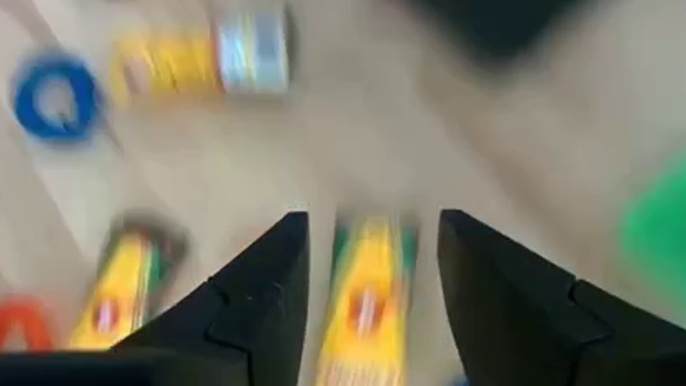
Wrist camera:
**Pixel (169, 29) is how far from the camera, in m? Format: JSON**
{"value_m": 0.285}

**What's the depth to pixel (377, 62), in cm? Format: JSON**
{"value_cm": 25.8}

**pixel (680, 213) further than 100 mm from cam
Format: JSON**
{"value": true}

